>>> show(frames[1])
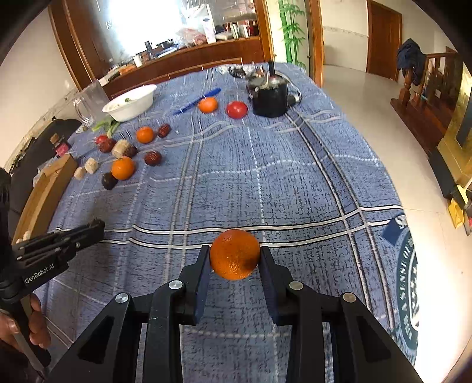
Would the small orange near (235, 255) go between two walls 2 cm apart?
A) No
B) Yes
A) No
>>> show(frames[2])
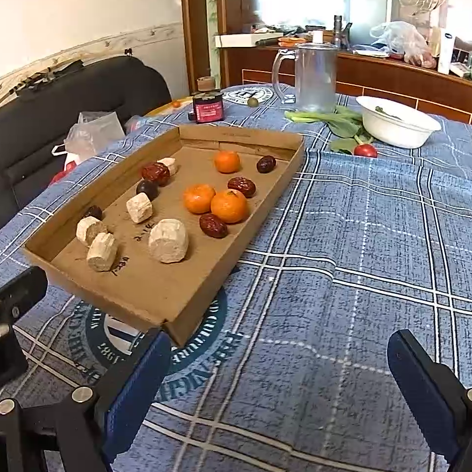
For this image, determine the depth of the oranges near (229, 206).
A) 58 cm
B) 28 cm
B) 28 cm
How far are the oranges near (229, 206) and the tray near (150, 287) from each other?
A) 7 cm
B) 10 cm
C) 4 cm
B) 10 cm
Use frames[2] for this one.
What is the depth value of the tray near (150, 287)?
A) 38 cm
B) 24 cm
B) 24 cm
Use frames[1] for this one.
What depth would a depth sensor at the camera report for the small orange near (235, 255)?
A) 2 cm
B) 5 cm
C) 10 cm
C) 10 cm
